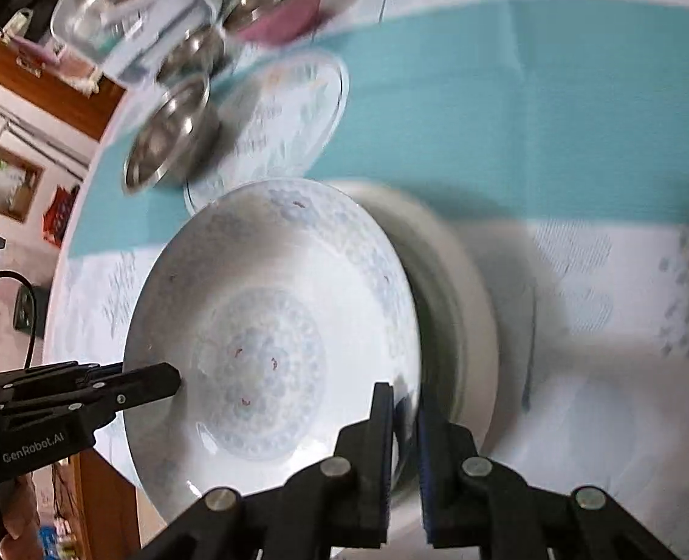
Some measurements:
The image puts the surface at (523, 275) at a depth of 177mm.
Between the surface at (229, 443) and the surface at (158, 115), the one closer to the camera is the surface at (229, 443).
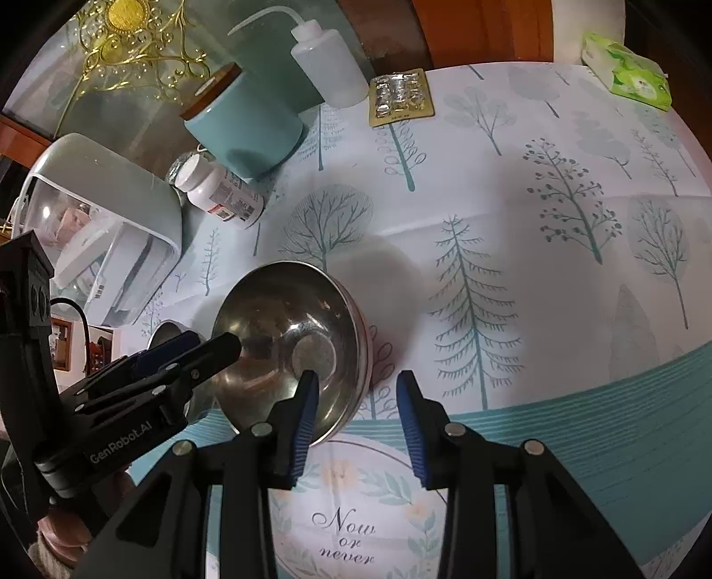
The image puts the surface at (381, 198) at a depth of 224mm.
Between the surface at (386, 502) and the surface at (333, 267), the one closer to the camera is the surface at (386, 502).
